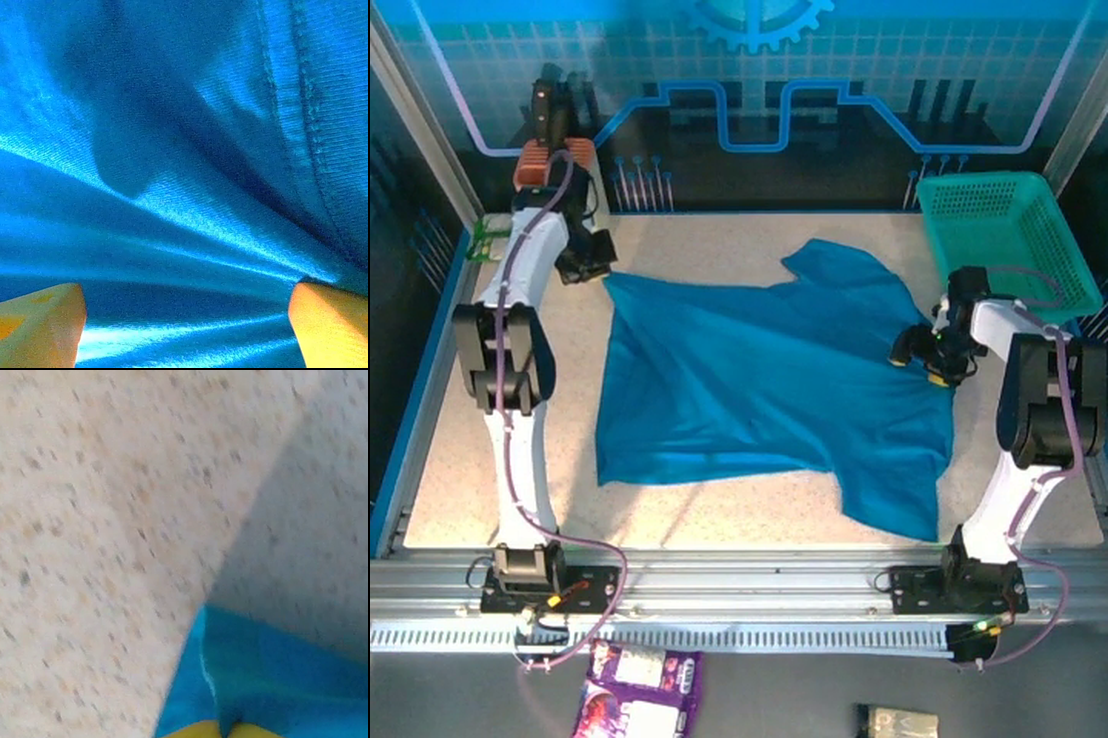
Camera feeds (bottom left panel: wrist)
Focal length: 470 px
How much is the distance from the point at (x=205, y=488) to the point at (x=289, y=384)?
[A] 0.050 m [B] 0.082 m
A
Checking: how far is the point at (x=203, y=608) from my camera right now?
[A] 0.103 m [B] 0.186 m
B
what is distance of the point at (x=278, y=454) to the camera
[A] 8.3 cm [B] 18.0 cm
B
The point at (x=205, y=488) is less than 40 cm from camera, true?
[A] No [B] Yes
B
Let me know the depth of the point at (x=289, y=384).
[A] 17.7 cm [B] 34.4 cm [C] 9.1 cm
A
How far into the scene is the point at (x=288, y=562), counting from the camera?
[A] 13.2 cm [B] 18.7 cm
B
